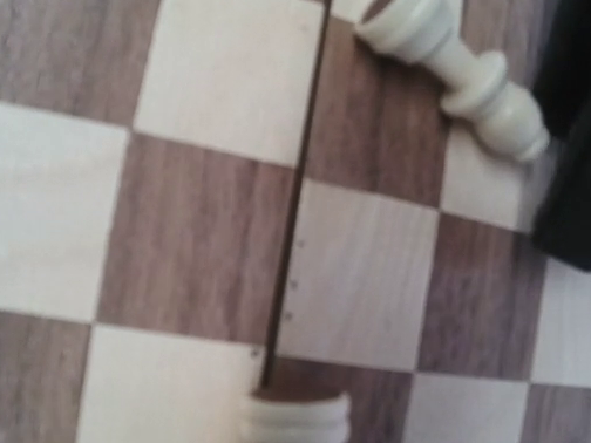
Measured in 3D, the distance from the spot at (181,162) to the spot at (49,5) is 3 centimeters.
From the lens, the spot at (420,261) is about 11 centimeters away.
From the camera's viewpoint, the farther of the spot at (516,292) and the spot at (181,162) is the spot at (516,292).
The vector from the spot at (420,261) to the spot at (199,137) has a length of 5 centimeters.
